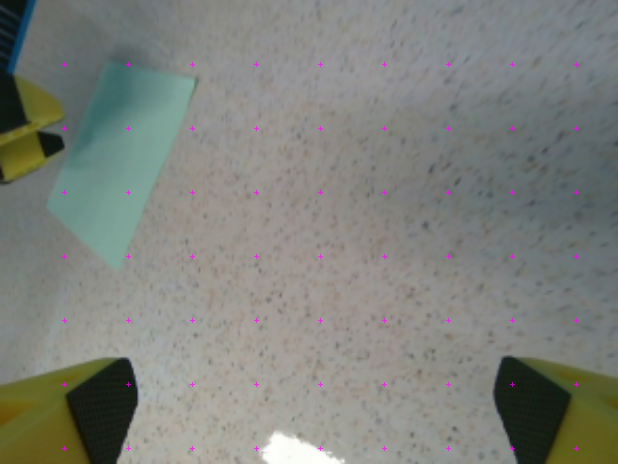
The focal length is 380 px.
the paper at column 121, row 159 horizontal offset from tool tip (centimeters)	left by 19.6
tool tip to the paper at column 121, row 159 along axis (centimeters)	30.8
